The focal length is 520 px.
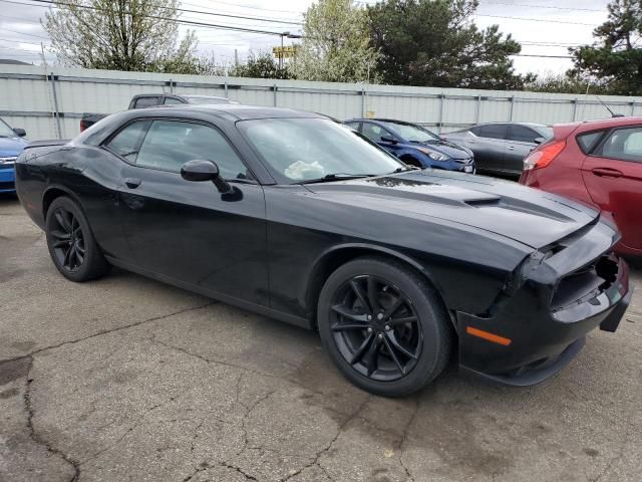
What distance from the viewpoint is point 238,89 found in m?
15.5

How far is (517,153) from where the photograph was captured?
11336mm

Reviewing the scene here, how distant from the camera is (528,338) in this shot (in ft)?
7.50

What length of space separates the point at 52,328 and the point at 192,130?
66.1 inches

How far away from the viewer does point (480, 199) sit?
2895 millimetres

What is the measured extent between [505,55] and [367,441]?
4595 centimetres

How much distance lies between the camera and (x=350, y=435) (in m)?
2.43

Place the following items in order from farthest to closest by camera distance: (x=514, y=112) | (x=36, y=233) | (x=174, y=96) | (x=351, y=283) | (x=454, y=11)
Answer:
(x=454, y=11) → (x=514, y=112) → (x=174, y=96) → (x=36, y=233) → (x=351, y=283)

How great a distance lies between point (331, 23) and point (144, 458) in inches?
1371

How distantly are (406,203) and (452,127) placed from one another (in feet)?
55.2

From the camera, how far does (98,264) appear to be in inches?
170

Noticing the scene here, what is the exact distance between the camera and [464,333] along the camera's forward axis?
2385 mm

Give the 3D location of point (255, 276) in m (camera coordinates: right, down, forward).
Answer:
(-0.40, 0.22, 3.16)

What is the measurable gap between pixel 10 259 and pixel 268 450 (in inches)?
163

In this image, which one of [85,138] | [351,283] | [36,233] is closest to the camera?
[351,283]

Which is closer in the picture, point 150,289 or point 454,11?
point 150,289

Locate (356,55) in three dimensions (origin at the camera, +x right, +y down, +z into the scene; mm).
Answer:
(2328, -12098, 33688)

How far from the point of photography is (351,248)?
270 cm

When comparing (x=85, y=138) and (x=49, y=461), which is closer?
(x=49, y=461)

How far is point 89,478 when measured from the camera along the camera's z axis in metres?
2.12

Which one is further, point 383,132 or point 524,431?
point 383,132

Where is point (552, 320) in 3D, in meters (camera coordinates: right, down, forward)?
(1.03, 0.35, 2.29)

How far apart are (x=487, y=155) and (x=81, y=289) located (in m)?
9.86
